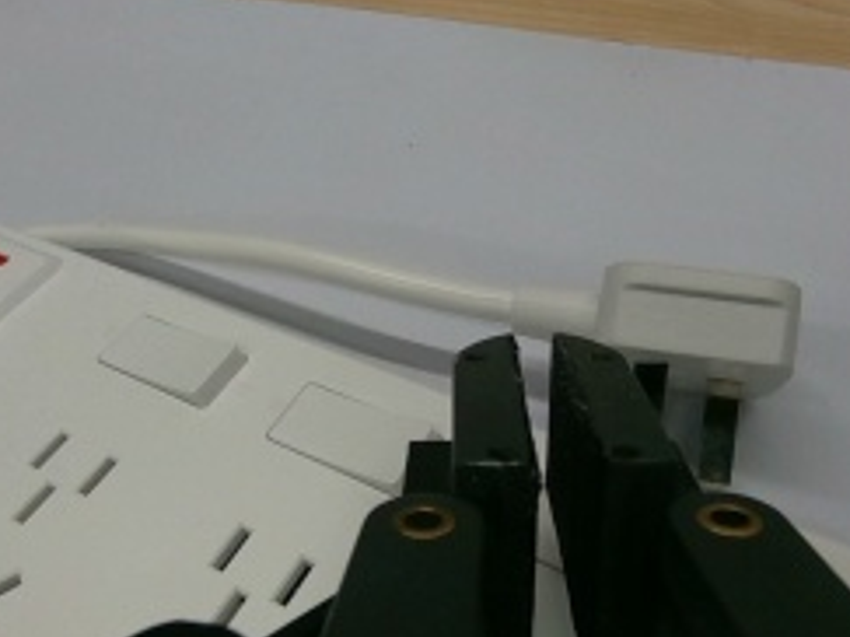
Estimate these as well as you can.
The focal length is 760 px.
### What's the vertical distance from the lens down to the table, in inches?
5.3

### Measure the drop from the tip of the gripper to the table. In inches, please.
1.7

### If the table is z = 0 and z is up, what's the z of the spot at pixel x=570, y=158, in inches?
0.0

